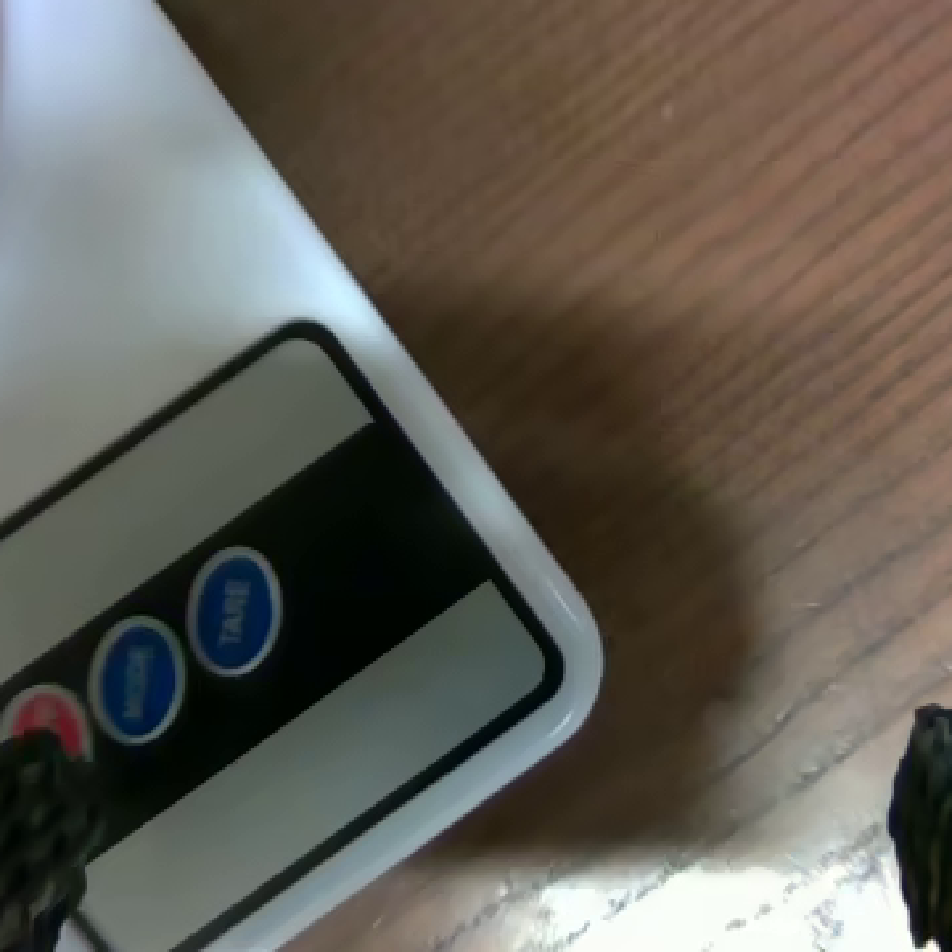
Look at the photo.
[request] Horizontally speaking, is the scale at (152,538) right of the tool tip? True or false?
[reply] false
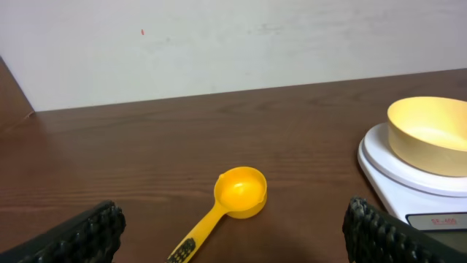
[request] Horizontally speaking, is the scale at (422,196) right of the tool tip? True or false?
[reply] true
